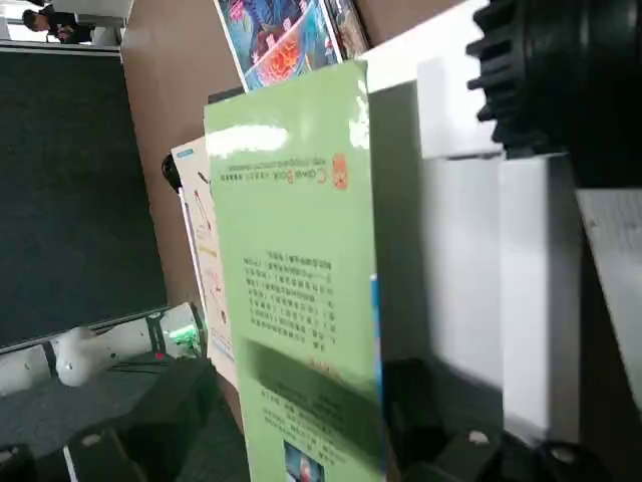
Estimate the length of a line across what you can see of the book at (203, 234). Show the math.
Real size ≈ 24.3 cm
Edge pixels: (188, 143), (229, 380)
Apparent size = √((229 − 188)² + (380 − 143)²) = 241 px
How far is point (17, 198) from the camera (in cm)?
150.1
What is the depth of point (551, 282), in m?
0.089
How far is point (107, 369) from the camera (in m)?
1.129
